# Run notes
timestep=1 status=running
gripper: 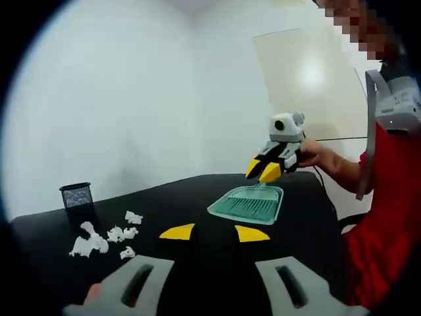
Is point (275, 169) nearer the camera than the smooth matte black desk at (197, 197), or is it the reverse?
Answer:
point (275, 169)
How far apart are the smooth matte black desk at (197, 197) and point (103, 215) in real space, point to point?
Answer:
288 mm
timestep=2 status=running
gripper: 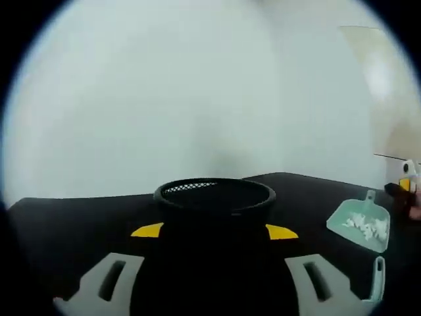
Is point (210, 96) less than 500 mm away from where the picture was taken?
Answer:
yes
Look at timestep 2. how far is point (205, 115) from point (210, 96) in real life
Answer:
70 mm
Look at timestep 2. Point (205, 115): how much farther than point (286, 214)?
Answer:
184 mm
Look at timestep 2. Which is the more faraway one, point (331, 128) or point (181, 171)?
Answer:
point (331, 128)
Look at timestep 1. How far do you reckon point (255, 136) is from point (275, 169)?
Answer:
535 mm
